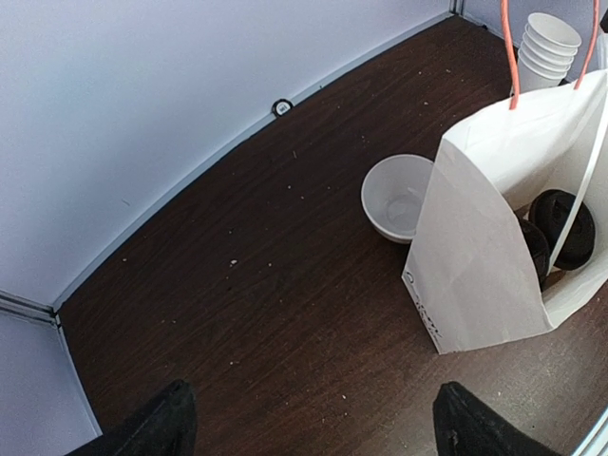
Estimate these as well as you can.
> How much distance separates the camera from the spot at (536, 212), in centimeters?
around 26.8 centimeters
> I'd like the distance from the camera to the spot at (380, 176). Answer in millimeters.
around 398 millimeters
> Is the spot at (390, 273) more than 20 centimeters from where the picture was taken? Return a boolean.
true
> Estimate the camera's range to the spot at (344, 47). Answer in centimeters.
around 55.0 centimeters
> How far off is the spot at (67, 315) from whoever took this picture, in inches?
around 18.3 inches
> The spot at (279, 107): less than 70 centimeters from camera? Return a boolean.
true
